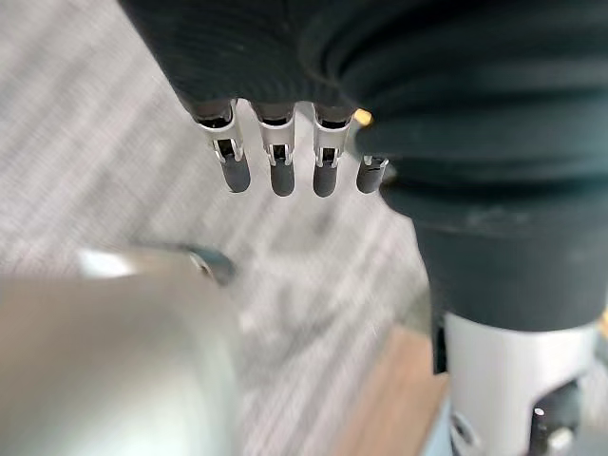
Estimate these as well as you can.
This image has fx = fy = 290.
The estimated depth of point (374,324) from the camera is 60.3 centimetres.
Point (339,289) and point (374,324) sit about 11.0 centimetres from each other.
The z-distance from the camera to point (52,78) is 45.0 centimetres.
